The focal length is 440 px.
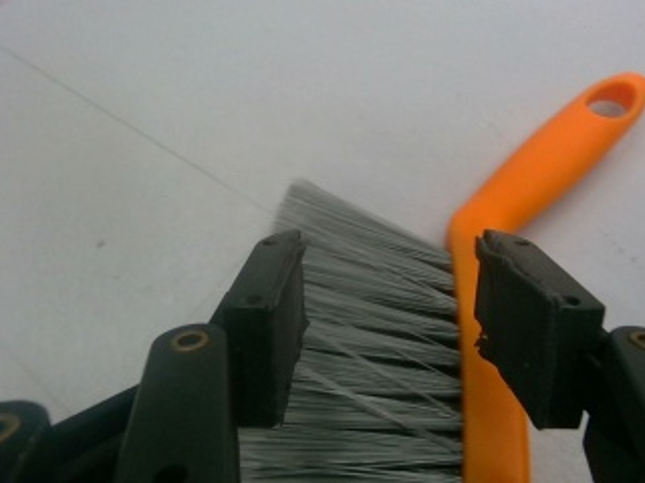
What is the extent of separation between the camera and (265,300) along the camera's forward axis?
73 millimetres

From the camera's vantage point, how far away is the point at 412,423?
0.111 m

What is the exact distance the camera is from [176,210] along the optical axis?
0.588 ft

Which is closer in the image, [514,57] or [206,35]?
[514,57]

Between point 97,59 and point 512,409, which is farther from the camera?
point 97,59

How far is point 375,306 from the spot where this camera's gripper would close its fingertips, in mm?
33

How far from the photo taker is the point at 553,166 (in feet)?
0.513

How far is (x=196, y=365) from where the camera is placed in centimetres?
6.4

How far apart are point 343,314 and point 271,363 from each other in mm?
69

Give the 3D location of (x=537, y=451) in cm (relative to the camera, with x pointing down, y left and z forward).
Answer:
(6.0, -6.1, 11.9)

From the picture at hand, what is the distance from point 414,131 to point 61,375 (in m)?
0.160

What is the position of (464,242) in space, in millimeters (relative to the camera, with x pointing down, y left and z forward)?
(0, -49, 148)

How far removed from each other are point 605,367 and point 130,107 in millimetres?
217

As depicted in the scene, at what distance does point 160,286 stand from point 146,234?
2.5cm

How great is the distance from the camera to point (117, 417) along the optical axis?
0.063 m

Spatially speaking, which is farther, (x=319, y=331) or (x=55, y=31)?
(x=55, y=31)

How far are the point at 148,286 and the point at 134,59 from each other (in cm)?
13.5

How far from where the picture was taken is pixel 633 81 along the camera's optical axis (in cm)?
16.9

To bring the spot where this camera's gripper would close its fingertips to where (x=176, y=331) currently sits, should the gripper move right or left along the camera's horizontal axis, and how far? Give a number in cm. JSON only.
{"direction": "left", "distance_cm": 4.0}

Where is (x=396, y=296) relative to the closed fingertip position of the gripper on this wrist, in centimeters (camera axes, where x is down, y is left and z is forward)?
(1.2, -0.8, 3.1)

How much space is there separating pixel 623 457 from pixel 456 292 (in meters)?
0.080

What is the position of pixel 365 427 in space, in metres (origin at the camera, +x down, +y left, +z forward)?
(0.048, -0.011, 0.112)

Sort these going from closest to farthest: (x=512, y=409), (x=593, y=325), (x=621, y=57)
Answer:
(x=593, y=325), (x=512, y=409), (x=621, y=57)

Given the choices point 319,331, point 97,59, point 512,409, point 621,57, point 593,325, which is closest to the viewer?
point 593,325

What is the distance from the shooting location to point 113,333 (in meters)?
0.155

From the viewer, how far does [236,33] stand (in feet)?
0.773

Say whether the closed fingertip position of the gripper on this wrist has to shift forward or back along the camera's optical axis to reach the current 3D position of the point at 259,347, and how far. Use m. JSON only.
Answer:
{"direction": "back", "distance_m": 0.039}
